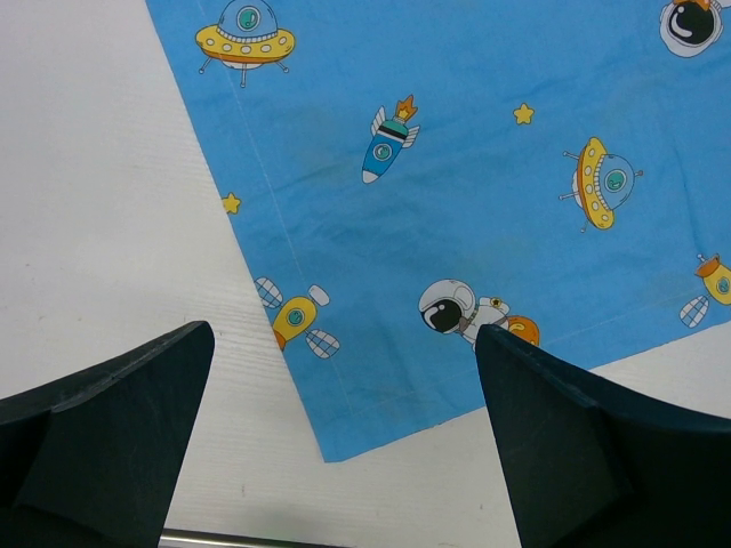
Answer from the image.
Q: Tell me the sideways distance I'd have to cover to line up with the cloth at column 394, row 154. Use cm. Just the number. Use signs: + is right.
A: 2.5
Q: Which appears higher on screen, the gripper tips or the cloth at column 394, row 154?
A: the cloth at column 394, row 154
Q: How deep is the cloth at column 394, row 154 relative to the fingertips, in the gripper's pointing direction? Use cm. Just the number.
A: 14.9
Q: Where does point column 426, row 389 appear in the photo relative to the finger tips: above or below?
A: below
